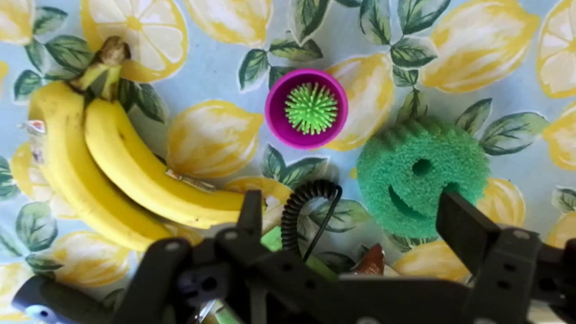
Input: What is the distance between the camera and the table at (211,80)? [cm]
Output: about 26 cm
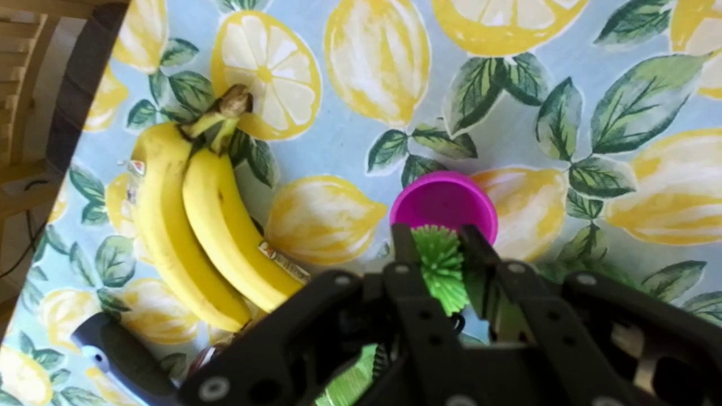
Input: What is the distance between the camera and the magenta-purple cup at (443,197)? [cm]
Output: about 25 cm
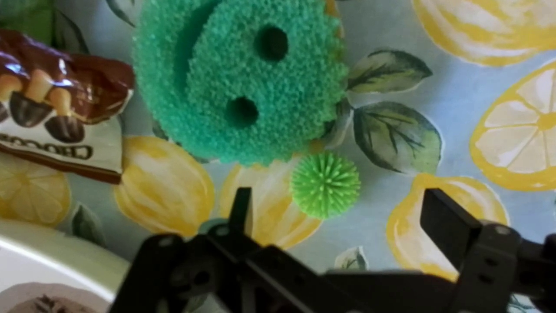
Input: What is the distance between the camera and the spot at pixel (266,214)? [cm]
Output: about 21 cm
